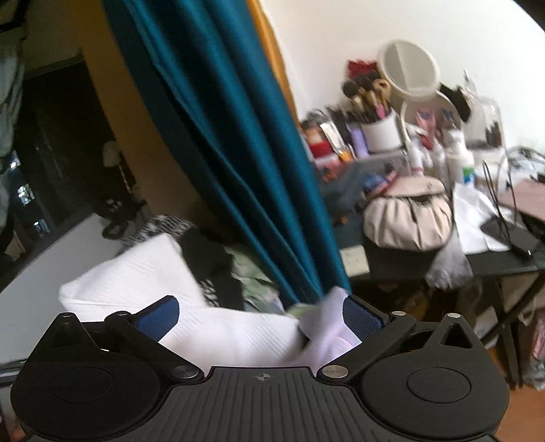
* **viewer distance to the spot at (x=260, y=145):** 14.6 inches
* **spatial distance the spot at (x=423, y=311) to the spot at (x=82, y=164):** 88.7 inches
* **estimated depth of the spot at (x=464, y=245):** 16.7 inches
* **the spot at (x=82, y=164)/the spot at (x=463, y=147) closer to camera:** The spot at (x=463, y=147)
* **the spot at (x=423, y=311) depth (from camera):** 31.9 inches
